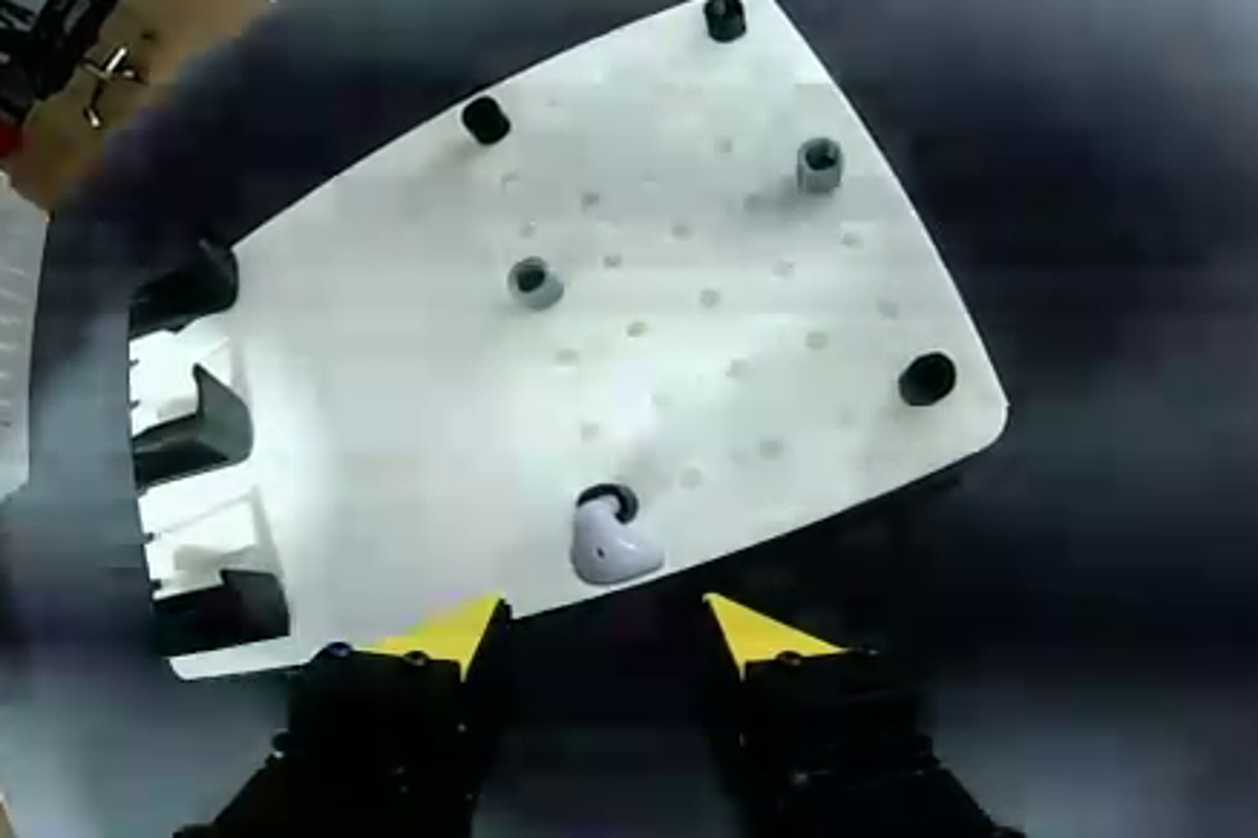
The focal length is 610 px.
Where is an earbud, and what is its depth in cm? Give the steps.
Position in the image: (611, 545)
Edge pixels: (570, 557), (634, 524)
Span in pixels = sqrt((634 - 570)**2 + (557 - 524)**2) = 72 px
Real span ~ 1.4 cm
Distance from the camera = focal length * real span / span in pixels = 610 * 1.4 / 72 = 11.9 cm
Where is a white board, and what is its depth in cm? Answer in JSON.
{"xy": [712, 289], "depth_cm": 15.0}
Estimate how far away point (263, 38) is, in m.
0.249
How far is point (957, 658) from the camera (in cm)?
12.3
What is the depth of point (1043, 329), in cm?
13.2
